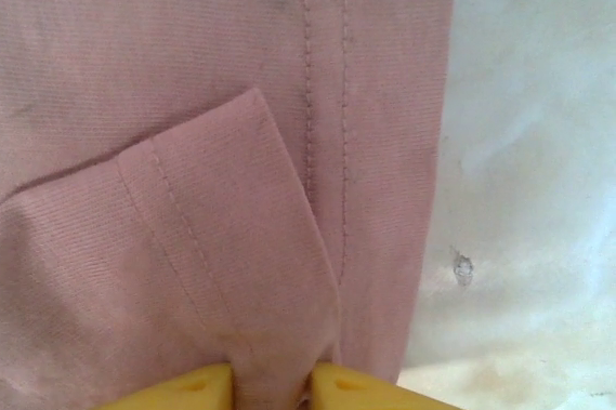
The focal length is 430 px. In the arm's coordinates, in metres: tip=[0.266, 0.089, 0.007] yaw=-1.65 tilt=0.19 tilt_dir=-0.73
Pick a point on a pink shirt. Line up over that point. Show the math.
Pink shirt: pixel (141, 121)
Where the gripper would land: (272, 383)
Offset right in the image ≈ -0.023 m
Offset up in the image ≈ 0.056 m
Image right, in the arm's axes = (cos(yaw), sin(yaw)) = (cos(-1.65), sin(-1.65)) = (-0.079, -0.997)
Image up, in the arm's axes = (-sin(yaw), cos(yaw)) = (0.997, -0.079)
Move = offset right · image right + offset up · image up = -0.023 · (-0.079, -0.997) + 0.056 · (0.997, -0.079) = (0.058, 0.019) m
New position = tip + move = (0.266, 0.089) + (0.058, 0.019) = (0.324, 0.108) m
Length of the move = √(0.058² + 0.019²) = 0.061 m
Already lined up (within 0.02 m)? 0.061 ≥ 0.02, so no
